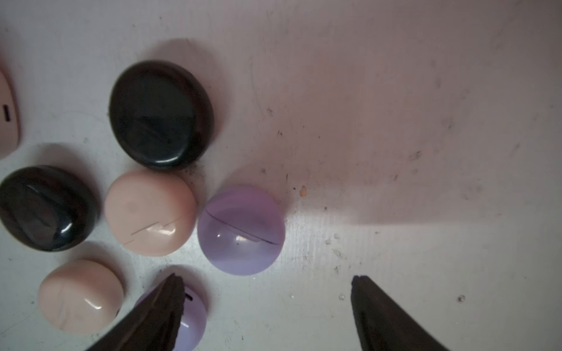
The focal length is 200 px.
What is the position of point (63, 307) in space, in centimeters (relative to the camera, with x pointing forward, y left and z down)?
(11.9, 13.9, 7.9)

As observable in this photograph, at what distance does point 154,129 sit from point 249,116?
46 mm

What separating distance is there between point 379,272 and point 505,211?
3.06 inches

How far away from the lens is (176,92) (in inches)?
3.45

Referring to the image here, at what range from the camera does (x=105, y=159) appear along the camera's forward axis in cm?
11.3

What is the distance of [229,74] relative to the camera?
0.101 m

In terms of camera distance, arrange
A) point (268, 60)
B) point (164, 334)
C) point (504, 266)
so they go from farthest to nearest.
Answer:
point (504, 266)
point (268, 60)
point (164, 334)

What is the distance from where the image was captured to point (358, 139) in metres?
0.110

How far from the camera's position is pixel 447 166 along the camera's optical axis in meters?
0.114

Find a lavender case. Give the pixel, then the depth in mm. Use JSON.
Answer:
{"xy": [241, 229], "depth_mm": 101}

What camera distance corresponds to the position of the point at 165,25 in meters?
0.095

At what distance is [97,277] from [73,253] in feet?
0.090

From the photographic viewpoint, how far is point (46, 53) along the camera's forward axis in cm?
9.7

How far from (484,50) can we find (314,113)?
84mm

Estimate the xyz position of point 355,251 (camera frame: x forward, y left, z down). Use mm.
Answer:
(128, -47, 45)

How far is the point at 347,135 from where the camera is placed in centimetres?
10.9

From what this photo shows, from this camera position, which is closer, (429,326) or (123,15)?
(123,15)

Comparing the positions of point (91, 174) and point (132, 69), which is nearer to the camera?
point (132, 69)
